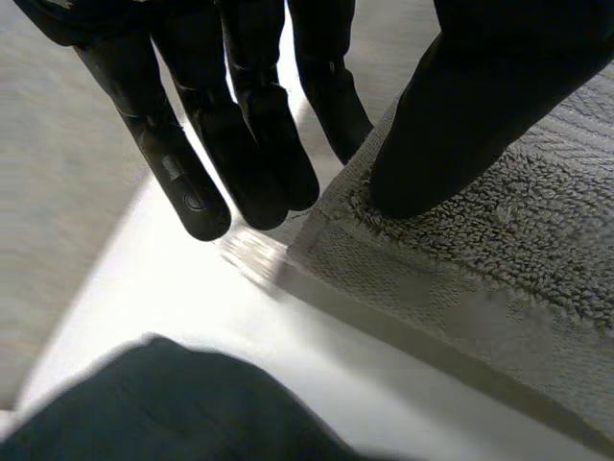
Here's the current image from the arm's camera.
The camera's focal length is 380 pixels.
**Question:** What depth would a depth sensor at the camera report for the spot at x=8, y=229?
**Answer:** 50.9 centimeters

**Question:** What depth would a depth sensor at the camera report for the spot at x=42, y=121?
**Answer:** 51.0 centimeters

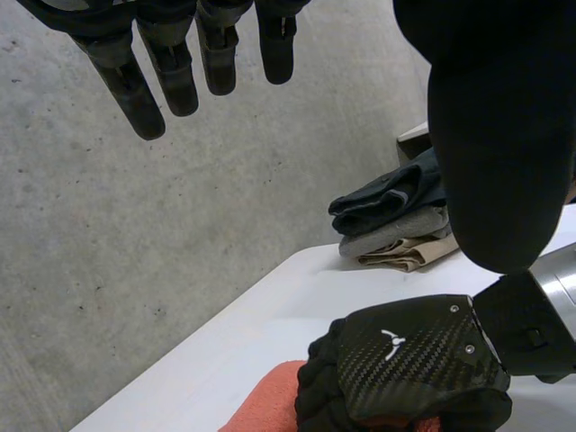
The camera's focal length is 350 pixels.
**Question:** What depth would a depth sensor at the camera report for the spot at x=427, y=238?
**Answer:** 57.7 centimeters

**Question:** What depth would a depth sensor at the camera report for the spot at x=234, y=200?
**Answer:** 84.9 centimeters

